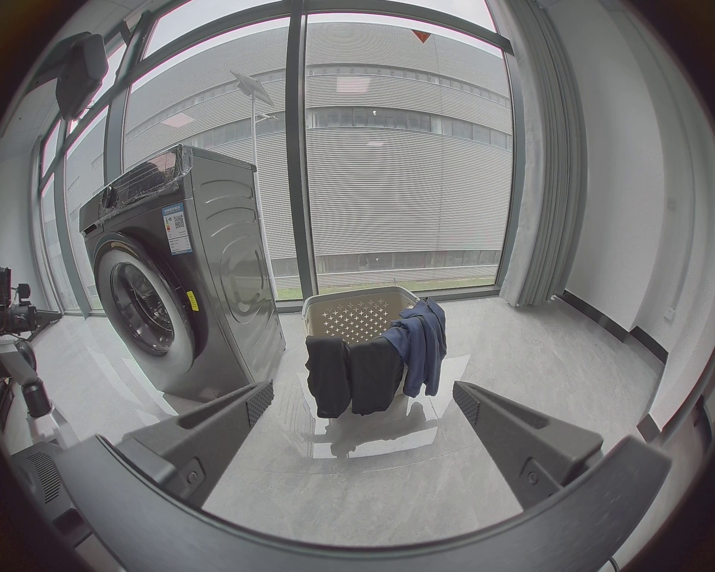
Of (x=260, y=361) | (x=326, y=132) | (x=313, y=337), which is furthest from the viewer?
(x=326, y=132)

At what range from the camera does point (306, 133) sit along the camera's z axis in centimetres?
87.7

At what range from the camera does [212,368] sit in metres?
0.483

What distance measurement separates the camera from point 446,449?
45.8cm

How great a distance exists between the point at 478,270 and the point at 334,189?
1187 millimetres

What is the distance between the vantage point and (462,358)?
813 millimetres

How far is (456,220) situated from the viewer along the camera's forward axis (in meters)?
1.174

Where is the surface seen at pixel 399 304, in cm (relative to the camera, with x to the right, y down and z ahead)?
(16.0, 7.2, 74.0)

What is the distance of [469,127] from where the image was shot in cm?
91.5

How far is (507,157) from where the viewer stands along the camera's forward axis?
100.4cm

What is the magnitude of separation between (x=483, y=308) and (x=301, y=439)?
50.83 inches

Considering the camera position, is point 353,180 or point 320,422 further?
point 353,180

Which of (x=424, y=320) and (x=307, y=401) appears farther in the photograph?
(x=307, y=401)

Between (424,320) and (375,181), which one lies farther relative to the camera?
(375,181)

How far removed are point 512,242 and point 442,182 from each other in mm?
712

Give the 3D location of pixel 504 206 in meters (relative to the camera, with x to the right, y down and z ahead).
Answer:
(1.075, -0.585, 1.157)

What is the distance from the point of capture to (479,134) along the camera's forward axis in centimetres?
93.7

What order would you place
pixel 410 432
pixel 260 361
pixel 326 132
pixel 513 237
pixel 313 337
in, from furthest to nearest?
pixel 513 237, pixel 326 132, pixel 260 361, pixel 410 432, pixel 313 337

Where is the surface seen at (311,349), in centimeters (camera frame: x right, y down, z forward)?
(-11.2, 15.5, 45.1)

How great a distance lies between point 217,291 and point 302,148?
0.834m

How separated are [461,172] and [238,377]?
154.1 cm

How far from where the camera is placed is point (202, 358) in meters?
0.463

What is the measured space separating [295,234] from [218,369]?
71.1 centimetres
